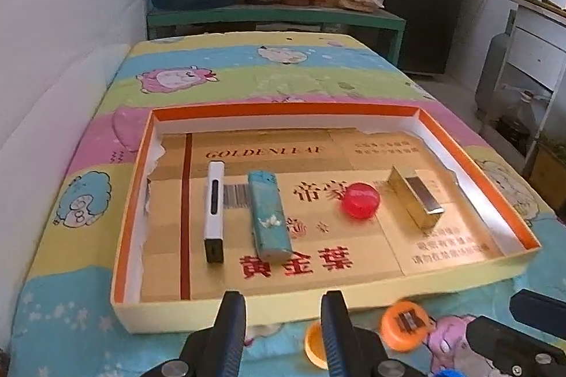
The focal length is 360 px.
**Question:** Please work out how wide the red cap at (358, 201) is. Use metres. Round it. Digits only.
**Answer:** 0.03

